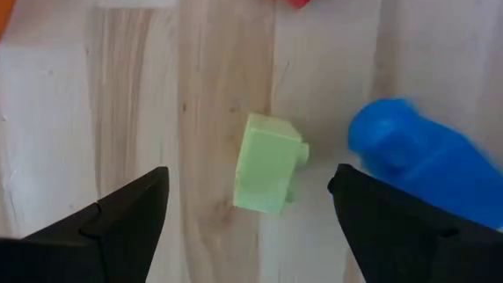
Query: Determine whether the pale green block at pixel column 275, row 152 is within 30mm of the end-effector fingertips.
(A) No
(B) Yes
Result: B
